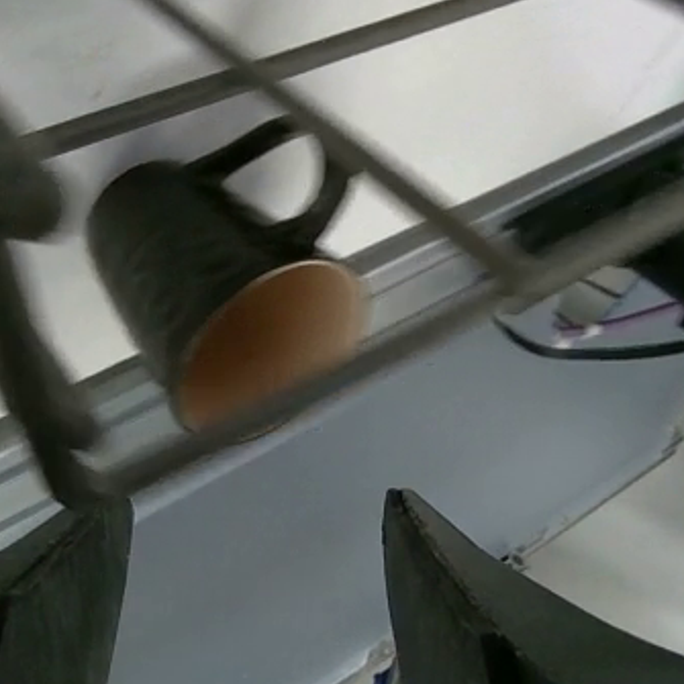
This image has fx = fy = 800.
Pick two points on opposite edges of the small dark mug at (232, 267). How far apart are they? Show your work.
Physical size ≈ 6.6 cm
Edge pixels: (123, 320), (329, 222)
Apparent size = sqrt((329 - 123)^2 + (320 - 222)^2) = 228 px
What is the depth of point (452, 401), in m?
0.512
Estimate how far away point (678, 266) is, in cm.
43.1
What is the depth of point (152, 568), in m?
0.430
